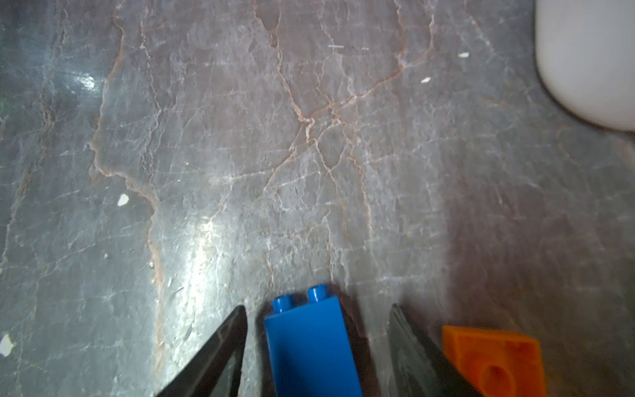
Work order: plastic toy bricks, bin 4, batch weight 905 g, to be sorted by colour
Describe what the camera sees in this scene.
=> A shiny grey-brown surface with a marble-like pattern of pale and rusty veins fills most of the view. A blue toy brick with studs sits at the bottom between two dark gripper fingers, with an orange piece to its right. Part of a smooth, whitish rounded object shows in the top right corner.
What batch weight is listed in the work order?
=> 905 g
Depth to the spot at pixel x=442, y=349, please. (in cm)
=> about 9.8 centimeters
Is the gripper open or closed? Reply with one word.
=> Open
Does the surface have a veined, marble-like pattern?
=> Yes, pale and rusty veins run across the surface.
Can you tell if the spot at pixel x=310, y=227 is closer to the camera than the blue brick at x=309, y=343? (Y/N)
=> N
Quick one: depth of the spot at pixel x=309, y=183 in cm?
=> about 12.0 centimeters
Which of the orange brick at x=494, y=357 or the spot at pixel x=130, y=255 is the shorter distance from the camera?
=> the orange brick at x=494, y=357
